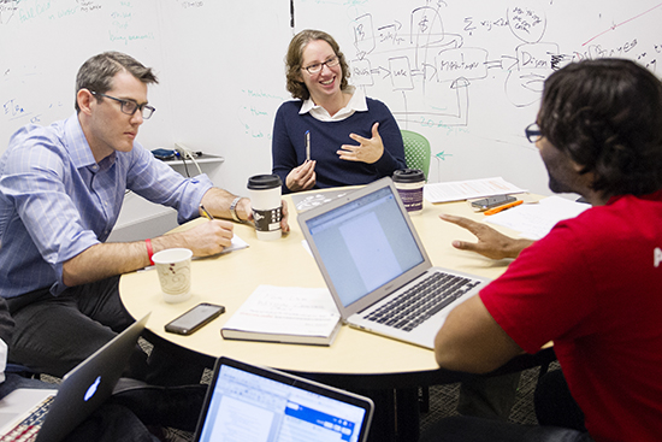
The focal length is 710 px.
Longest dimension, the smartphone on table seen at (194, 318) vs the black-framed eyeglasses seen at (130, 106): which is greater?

The black-framed eyeglasses.

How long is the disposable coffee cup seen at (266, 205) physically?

0.16 m.

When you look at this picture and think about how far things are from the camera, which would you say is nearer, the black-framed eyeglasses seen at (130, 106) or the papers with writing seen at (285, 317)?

The papers with writing.

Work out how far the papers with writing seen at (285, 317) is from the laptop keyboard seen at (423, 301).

0.26 m.

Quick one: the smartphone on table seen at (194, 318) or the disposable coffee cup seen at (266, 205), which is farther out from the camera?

The disposable coffee cup.

